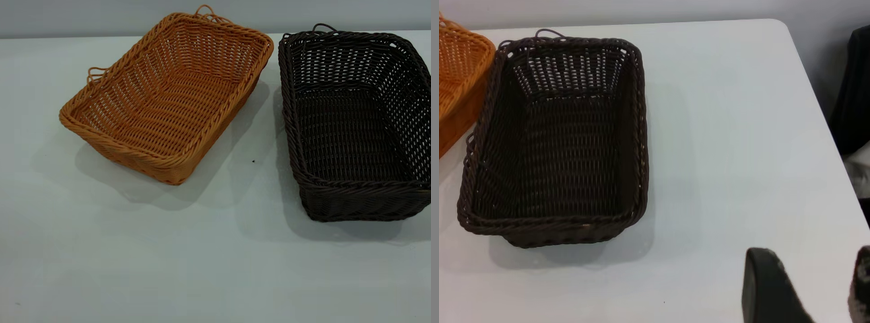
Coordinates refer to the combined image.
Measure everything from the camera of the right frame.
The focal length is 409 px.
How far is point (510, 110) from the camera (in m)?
0.56
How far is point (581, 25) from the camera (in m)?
0.74
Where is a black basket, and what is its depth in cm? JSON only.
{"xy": [556, 141], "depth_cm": 57.6}
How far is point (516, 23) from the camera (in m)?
0.74
